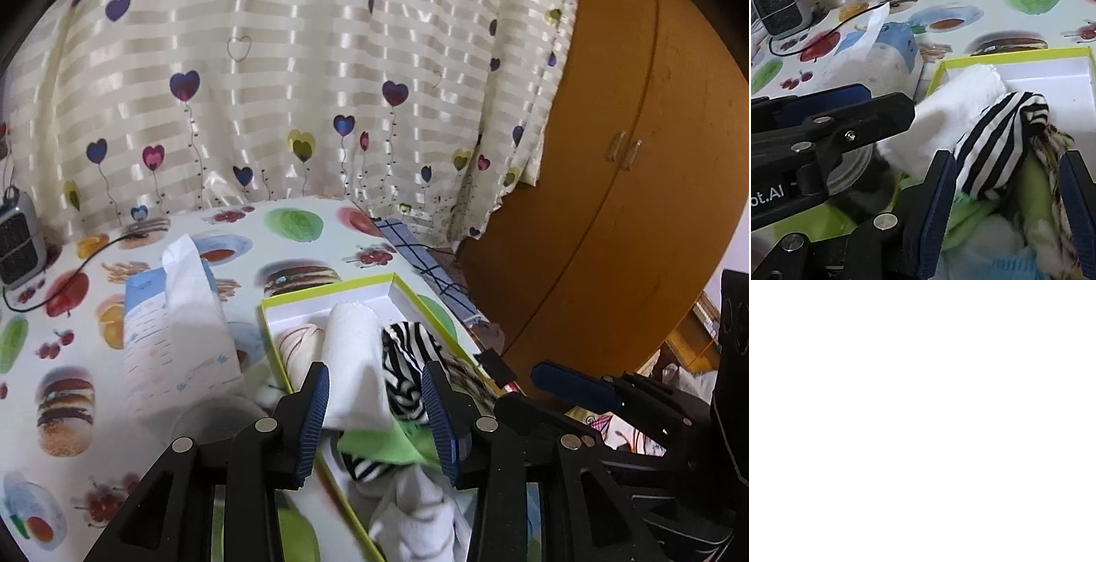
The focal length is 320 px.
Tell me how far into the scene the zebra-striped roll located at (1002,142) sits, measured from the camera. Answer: 17.9 cm
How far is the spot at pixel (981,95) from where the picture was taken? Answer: 21.6 cm
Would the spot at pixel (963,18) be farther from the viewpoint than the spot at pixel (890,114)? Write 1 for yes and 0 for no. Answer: 1
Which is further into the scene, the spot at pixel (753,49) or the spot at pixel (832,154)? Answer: the spot at pixel (753,49)
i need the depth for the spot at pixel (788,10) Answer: 56.8 cm
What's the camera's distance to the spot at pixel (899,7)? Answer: 51.7 cm
